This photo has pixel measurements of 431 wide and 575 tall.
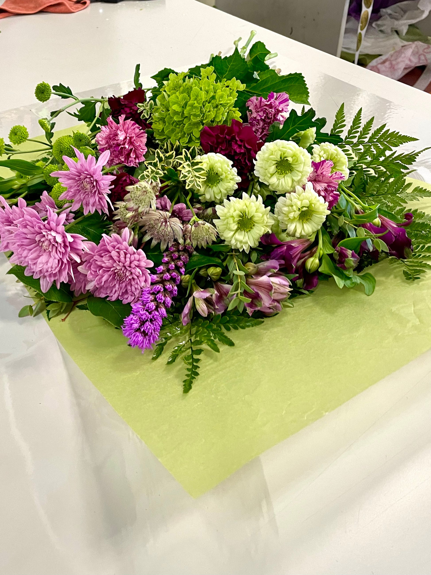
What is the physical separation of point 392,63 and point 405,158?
1.81 metres

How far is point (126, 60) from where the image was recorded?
1331 mm

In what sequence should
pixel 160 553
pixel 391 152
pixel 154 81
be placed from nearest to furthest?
pixel 160 553
pixel 391 152
pixel 154 81

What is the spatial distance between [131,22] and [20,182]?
1.18 m

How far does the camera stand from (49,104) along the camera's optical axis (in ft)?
3.58

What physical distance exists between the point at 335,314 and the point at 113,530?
34cm

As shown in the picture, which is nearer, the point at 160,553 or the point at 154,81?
the point at 160,553

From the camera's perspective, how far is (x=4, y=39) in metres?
1.47

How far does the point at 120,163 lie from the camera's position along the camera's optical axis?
0.59m

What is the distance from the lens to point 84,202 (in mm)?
525

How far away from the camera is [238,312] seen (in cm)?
57

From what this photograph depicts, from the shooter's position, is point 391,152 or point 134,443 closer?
point 134,443

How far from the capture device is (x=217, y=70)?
0.70 metres

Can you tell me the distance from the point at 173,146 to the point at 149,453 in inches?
14.2

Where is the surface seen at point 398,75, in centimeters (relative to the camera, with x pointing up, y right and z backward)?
(98, 85, -218)

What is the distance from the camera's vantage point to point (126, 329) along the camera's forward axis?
507 millimetres

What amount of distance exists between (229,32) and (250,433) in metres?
1.41

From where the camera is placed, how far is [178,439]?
45 centimetres

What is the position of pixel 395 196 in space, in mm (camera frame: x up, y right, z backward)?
(124, 245, -643)

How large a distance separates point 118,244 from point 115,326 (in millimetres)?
105

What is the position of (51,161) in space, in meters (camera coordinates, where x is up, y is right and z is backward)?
(0.19, -0.24, -0.70)

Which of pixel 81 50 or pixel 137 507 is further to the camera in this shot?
pixel 81 50

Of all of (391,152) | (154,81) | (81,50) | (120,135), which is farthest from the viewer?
(81,50)
